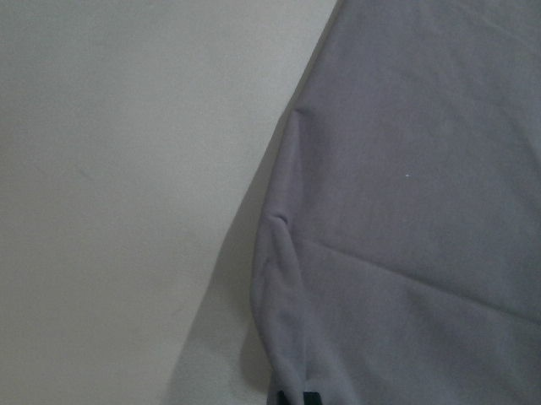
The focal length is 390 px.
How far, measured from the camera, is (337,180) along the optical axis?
214mm

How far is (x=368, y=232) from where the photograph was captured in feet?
0.70

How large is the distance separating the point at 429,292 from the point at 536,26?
191 millimetres

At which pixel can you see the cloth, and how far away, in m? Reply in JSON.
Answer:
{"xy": [406, 211], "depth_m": 0.220}

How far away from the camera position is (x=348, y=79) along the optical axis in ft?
0.73

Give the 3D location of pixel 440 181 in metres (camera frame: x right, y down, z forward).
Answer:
(0.098, -0.013, 0.227)

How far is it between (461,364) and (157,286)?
16.7 cm

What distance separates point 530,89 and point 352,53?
0.396 ft

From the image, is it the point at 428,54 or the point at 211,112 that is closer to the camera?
the point at 211,112

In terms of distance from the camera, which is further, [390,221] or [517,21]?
[517,21]

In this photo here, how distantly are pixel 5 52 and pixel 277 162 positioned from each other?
0.14 m

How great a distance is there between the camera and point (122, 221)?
0.625 ft

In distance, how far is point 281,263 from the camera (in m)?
0.19

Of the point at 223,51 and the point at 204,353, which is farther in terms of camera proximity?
the point at 223,51

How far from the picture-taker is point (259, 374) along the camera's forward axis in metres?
0.19

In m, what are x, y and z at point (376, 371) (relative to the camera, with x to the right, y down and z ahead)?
(0.054, 0.085, 0.199)

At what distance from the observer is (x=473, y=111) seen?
0.24 metres

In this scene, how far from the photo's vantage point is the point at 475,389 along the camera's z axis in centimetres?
21.3
